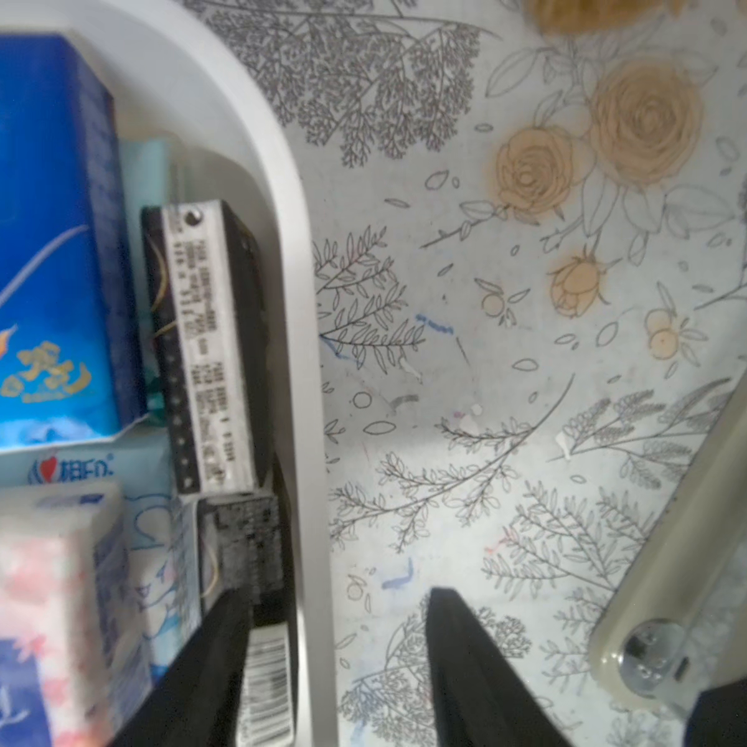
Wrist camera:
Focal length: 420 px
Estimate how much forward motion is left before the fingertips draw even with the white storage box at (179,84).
Approximately 3.5 cm.
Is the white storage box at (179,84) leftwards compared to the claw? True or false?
True.
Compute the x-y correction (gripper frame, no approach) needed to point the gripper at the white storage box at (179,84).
Left: 3.2 cm, up: 9.9 cm.
